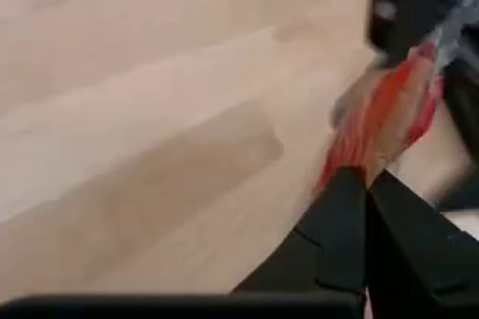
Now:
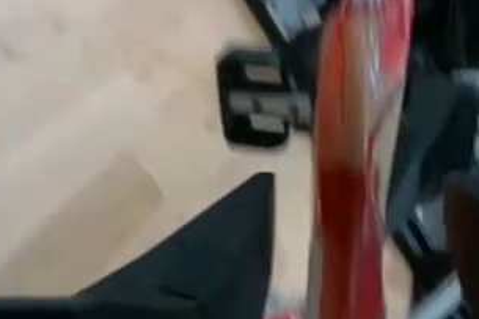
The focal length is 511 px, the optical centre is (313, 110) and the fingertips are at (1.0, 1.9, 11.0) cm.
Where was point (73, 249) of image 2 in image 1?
[184, 175]
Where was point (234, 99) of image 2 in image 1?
[381, 8]
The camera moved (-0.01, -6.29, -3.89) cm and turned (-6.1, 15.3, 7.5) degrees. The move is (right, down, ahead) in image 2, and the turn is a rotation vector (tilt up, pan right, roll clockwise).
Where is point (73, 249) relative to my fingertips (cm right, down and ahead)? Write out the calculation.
In image 1: (184, 175)
Lens distortion: small
Corrected for the turn = (184, 175) rotated by (6.1, -15.3, -7.5) degrees = (34, 152)
Disparity in y = 152 - 249 = -97 px
Pixels from centre = 152 - 110 = 42 px
Depth = (focal length · move down - pixels from centre · move ahead) / disparity = (511 · (-6.29) - 42 · (-3.89)) / (-97) = (-3214.19 - (-163.38)) / (-97) = -3050.81 / (-97) = 31.5 cm
Right of the camera ≈ -14.9 cm
Down from the camera ≈ 8.6 cm
Offset = (right, down, depth) - fingertips = (-14.9, 8.6, 31.5) - (1.0, 1.9, 11.0) = (-15.9, 6.7, 20.5) cm
Is that point where the fingertips would close? no
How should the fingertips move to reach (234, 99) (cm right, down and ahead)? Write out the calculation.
In image 1: (381, 8)
Lens distortion: small
Corrected for the turn = (381, 8) rotated by (6.1, -15.3, -7.5) degrees = (226, -50)
Disparity in y = -50 - 99 = -149 px
Pixels from centre = -50 - 110 = -160 px
Depth = (focal length · move down - pixels from centre · move ahead) / disparity = (511 · (-6.29) - (-160) · (-3.89)) / (-149) = (-3214.19 - 622.4) / (-149) = -3836.59 / (-149) = 25.7 cm
Right of the camera = (x - centre x) · depth / focal length = (234 - 313) · 25.7 / 511 = -4.0 cm
Down from the camera = (y - centre y) · depth / focal length = (99 - 110) · 25.7 / 511 = -0.6 cm
Offset = (right, down, depth) - fingertips = (-4.0, -0.6, 25.7) - (1.0, 1.9, 11.0) = (-5.0, -2.5, 14.7) cm
Is that point where the fingertips would close? no
